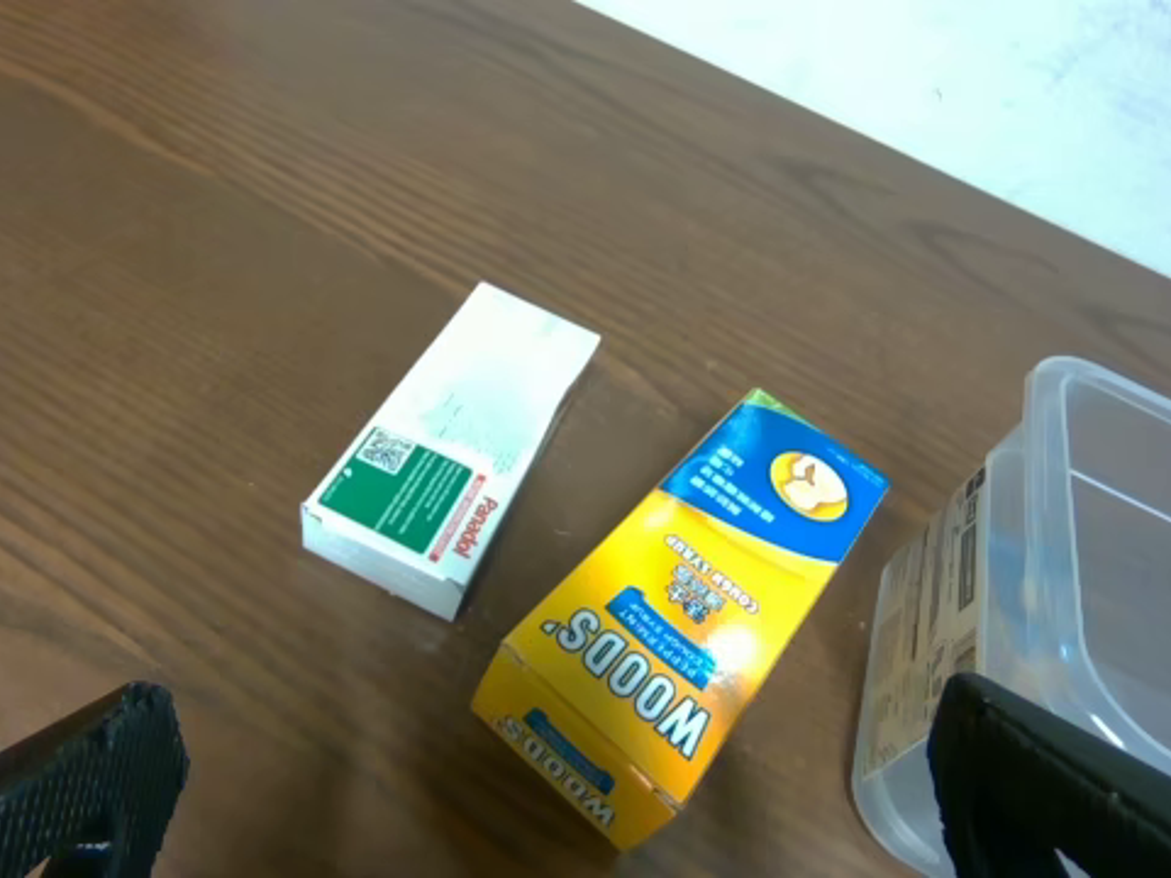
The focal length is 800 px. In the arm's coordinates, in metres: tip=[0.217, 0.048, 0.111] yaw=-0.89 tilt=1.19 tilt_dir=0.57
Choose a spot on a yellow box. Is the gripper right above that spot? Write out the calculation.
Yellow box: at (633, 667)
Going straight down, the gripper lands: below the picture
Gap right in the picture ~ 0.048 m
Gap up in the picture ~ 0.050 m
Picture right, in the arm's axes = (cos(yaw), sin(yaw)) = (cos(-0.89), sin(-0.89)) = (0.629, -0.777)
Picture up, in the arm's axes = (-sin(yaw), cos(yaw)) = (0.777, 0.629)
Move = gap right * picture right + gap up * picture up = 0.048 * (0.629, -0.777) + 0.050 * (0.777, 0.629) = (0.069, -0.006) m
New position = tip + move = (0.217, 0.048) + (0.069, -0.006) = (0.286, 0.042) m
Length of the move = sqrt(0.069**2 + (-0.006)**2) = 0.069 m
Lined up (within 0.02 m)? 0.069 >= 0.02, so no
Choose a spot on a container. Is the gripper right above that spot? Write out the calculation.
Container: at (1103, 574)
Going straight down, the gripper lands: below the picture
Gap right in the picture ~ 0.197 m
Gap up in the picture ~ 0.091 m
Picture right, in the arm's axes = (cos(yaw), sin(yaw)) = (cos(-0.89), sin(-0.89)) = (0.629, -0.777)
Picture up, in the arm's axes = (-sin(yaw), cos(yaw)) = (0.777, 0.629)
Move = gap right * picture right + gap up * picture up = 0.197 * (0.629, -0.777) + 0.091 * (0.777, 0.629) = (0.195, -0.096) m
New position = tip + move = (0.217, 0.048) + (0.195, -0.096) = (0.412, -0.048) m
Length of the move = sqrt(0.195**2 + (-0.096)**2) = 0.217 m
Lined up (within 0.02 m)? 0.217 >= 0.02, so no
